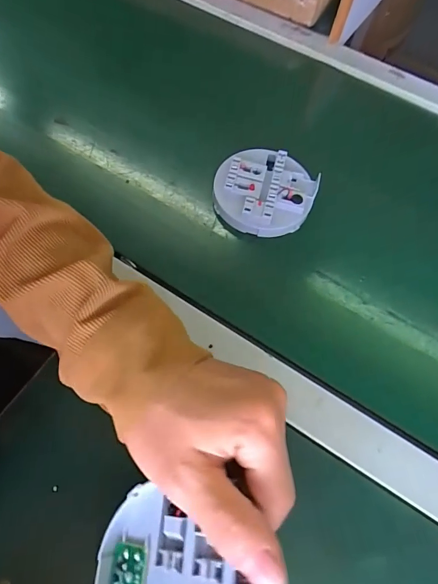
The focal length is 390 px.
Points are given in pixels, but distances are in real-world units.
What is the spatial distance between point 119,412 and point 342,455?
18.4cm

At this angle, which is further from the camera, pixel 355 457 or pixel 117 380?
pixel 355 457

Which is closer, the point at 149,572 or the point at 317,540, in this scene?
the point at 149,572

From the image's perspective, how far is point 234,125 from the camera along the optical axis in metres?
0.82

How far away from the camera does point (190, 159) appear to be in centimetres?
95.5

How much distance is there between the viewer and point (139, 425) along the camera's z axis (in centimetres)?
20.4

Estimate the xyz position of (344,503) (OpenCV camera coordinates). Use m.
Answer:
(0.096, 0.162, 0.299)

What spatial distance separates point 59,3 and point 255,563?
3.137ft

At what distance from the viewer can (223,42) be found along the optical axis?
61.1cm

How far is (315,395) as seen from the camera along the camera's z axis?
0.31 meters

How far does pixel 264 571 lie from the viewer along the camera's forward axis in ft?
0.55

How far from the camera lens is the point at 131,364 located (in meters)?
0.21

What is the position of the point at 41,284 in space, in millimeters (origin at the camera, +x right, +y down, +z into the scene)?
(-106, -5, 230)

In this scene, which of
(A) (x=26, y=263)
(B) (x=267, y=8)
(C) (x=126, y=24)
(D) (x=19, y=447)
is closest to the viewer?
(A) (x=26, y=263)

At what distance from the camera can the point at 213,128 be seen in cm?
86.8

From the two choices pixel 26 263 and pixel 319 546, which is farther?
pixel 319 546

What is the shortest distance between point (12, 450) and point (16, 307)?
166 mm

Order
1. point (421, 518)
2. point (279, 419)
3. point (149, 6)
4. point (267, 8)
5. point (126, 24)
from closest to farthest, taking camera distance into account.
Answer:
point (279, 419) → point (421, 518) → point (267, 8) → point (149, 6) → point (126, 24)

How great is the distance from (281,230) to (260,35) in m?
0.34

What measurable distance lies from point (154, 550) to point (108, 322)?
0.13 meters

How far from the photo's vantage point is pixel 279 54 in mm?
576

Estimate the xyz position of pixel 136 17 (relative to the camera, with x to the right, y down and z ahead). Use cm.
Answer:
(-14.5, -48.2, 66.6)

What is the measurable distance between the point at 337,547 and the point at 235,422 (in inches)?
7.15
